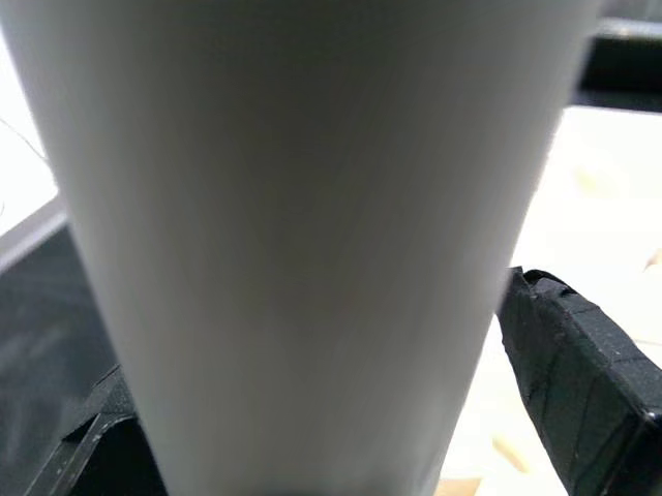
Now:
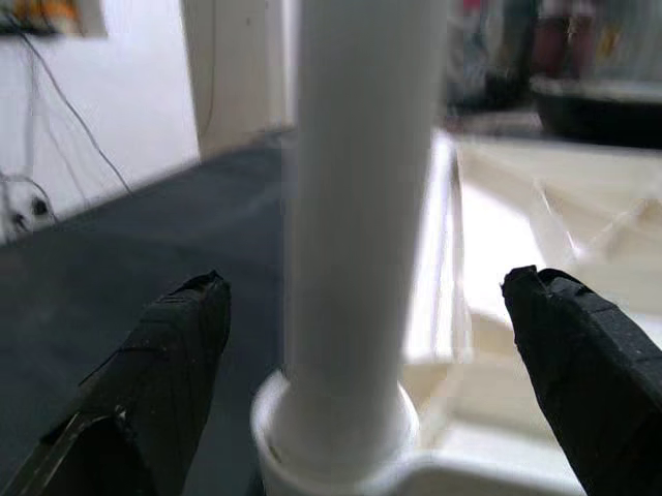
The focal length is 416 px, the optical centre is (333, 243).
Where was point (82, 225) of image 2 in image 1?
[46, 296]
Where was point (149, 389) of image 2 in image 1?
on the gripper
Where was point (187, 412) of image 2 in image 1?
on the gripper
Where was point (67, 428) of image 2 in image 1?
on the gripper
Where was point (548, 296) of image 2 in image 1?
on the gripper
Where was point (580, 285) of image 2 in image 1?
on the gripper
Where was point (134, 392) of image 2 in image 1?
on the gripper
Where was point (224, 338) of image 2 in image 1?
on the gripper
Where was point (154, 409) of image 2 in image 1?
on the gripper
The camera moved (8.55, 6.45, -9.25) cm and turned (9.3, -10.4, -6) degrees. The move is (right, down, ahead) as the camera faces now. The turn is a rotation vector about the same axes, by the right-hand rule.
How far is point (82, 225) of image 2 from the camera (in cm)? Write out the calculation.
In image 1: (46, 296)
Lens distortion: small
With the camera's turn undone = (46, 296) rotated by (-9.3, 10.4, 6) degrees = (133, 333)
Disparity in y = 333 - 225 = 108 px
Pixels from centre = 333 - 243 = 90 px
Depth = (focal length · move down - pixels from centre · move ahead) / disparity = (416 · 6.45 - 90 · (-9.25)) / 108 = (2683.2 - (-832.5)) / 108 = 3515.7 / 108 = 32.6 cm
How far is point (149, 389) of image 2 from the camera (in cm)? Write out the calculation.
In image 1: it moves with the camera, so can't triangulate
Depth by eye ≈ 6.2 cm
